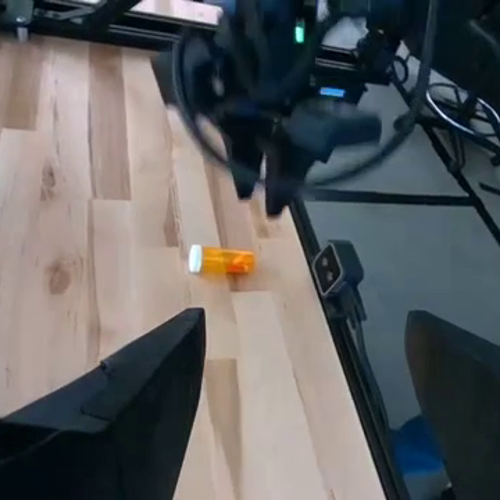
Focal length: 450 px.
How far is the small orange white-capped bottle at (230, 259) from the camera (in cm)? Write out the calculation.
Physical size ≈ 6.5 cm
Endpoints: (189, 259), (254, 259)
Size in the image = 254 − 189 = 65 px
Depth = focal length × physical size ÷ size in the image = 450 × 6.5 ÷ 65 = 45.0 cm
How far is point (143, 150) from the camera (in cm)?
53.2
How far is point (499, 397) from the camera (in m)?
0.071
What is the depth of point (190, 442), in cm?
34.9
